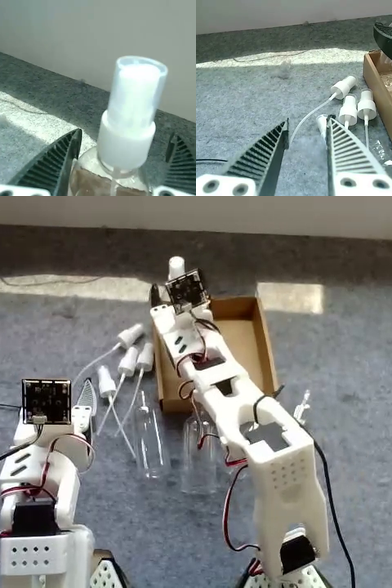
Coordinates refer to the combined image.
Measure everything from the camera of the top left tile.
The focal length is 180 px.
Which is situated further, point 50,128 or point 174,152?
point 50,128

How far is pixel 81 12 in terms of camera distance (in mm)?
279

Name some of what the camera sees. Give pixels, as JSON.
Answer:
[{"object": "spray-topped bottle", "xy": [130, 118]}]

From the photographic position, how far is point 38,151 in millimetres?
205

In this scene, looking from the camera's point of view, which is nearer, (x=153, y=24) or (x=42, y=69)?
(x=153, y=24)

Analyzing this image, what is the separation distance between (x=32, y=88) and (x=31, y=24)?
121 millimetres

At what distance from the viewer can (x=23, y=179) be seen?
0.242ft

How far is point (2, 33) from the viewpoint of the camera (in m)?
0.375

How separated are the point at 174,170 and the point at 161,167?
13.2 centimetres

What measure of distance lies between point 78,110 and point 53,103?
0.137ft

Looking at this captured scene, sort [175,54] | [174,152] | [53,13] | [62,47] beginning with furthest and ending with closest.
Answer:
[62,47]
[53,13]
[175,54]
[174,152]

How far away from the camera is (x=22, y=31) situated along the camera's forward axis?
0.350 meters

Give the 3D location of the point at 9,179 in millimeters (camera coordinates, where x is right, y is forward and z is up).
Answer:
(-84, 176, -77)

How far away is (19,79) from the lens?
0.319 metres

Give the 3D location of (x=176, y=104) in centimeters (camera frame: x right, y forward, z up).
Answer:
(11.9, 28.0, -1.0)

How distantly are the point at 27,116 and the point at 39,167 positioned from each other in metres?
0.180

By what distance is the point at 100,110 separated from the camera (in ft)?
0.907

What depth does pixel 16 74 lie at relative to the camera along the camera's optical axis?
0.329 meters
